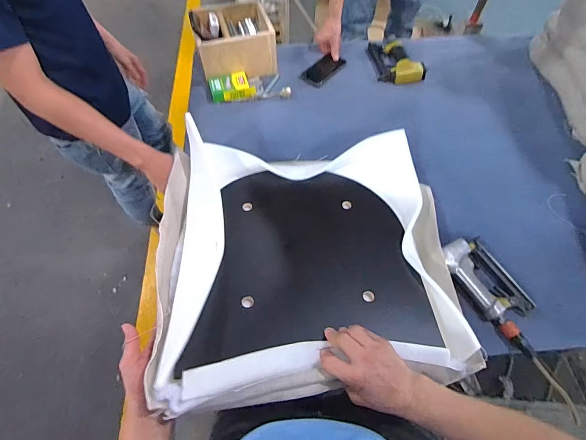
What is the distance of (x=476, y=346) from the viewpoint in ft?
1.847

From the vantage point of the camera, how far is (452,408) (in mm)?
451

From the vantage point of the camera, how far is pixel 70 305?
153.2 centimetres

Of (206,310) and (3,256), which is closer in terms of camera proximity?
(206,310)

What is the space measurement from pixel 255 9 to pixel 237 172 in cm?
61.2

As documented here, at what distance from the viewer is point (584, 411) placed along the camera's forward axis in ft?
4.281

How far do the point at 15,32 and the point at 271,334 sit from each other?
69.6cm

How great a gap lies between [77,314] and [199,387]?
4.351 feet

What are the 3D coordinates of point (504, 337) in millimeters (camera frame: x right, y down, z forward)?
(420, 234, 672)

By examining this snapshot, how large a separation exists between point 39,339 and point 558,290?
73.78 inches

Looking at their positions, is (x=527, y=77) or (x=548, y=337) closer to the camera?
(x=548, y=337)

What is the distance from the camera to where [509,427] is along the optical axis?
1.380 feet

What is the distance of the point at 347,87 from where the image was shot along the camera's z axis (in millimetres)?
1025

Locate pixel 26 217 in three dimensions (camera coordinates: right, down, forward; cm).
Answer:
(-135.7, -1.5, 172.3)

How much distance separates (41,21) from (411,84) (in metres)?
0.932

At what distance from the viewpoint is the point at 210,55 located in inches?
38.13

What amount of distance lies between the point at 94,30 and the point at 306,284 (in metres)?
0.778

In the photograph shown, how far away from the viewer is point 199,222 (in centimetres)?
69.3

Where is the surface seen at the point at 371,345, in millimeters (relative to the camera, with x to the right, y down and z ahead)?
(116, 187, 504)

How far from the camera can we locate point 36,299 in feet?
5.116

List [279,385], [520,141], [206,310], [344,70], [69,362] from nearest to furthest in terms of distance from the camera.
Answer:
[279,385]
[206,310]
[520,141]
[344,70]
[69,362]

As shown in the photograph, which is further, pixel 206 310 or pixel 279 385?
pixel 206 310

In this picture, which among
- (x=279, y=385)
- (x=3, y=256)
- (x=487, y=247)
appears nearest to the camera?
(x=279, y=385)
